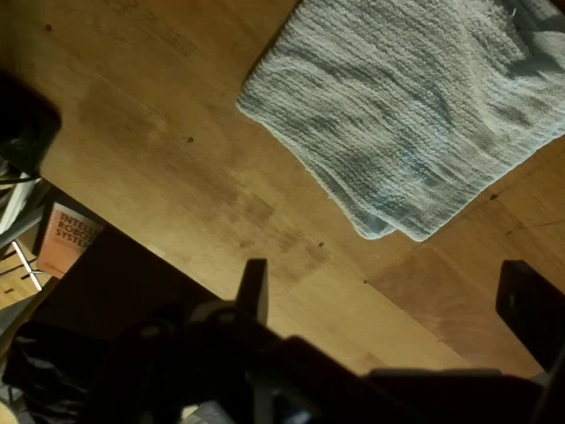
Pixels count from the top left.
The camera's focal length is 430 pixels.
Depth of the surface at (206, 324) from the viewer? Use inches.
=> Around 4.5 in
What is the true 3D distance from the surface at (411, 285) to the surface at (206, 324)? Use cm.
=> Around 36.7 cm
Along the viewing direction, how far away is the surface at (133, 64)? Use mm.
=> Around 366 mm
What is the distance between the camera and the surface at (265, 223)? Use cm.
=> Around 43.5 cm
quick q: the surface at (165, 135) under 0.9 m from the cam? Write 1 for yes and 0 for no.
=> 1
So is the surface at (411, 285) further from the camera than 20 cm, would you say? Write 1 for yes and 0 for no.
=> 1
